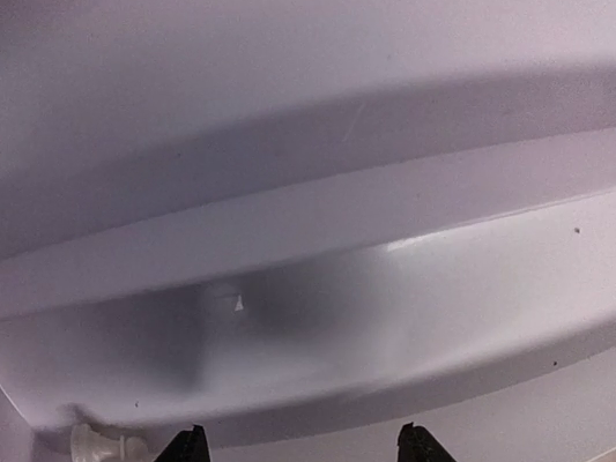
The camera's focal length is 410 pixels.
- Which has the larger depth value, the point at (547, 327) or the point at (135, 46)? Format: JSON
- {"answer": "point at (547, 327)"}
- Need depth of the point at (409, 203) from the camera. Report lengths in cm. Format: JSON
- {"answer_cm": 8.8}
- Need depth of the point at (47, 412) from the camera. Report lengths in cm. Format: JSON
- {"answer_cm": 11.0}
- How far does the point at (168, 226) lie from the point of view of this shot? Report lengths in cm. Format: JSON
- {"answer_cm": 8.7}
